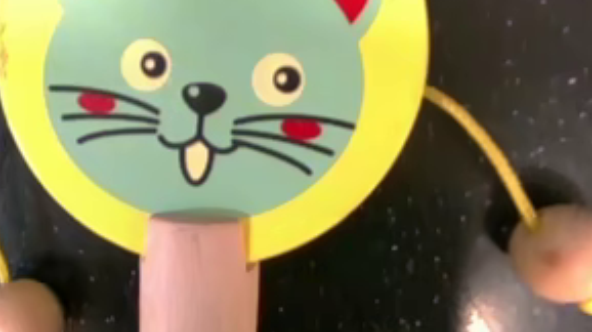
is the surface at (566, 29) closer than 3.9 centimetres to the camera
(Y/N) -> N
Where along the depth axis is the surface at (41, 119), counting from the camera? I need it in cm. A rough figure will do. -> approximately 8 centimetres
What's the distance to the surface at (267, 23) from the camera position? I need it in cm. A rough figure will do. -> approximately 8 centimetres
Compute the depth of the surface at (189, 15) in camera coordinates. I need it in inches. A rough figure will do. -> approximately 3 inches
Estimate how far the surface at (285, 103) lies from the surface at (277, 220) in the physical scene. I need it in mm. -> approximately 14 millimetres
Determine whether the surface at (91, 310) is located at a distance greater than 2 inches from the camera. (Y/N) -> Y
